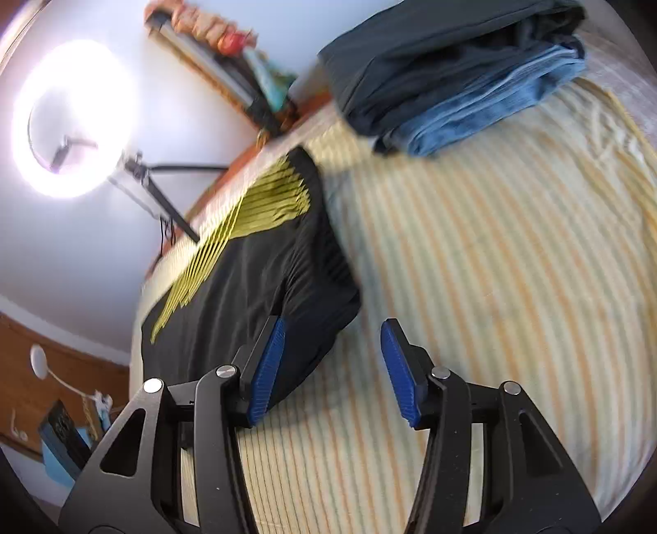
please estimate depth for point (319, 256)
14.5 centimetres
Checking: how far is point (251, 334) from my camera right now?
17.8 centimetres
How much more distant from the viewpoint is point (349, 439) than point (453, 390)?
5.3 centimetres
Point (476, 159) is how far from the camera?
13.2 centimetres
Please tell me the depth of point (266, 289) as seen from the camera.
18.3 centimetres
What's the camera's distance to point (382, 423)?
11.2 centimetres
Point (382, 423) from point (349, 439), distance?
2.3 centimetres
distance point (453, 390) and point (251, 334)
15.0 centimetres
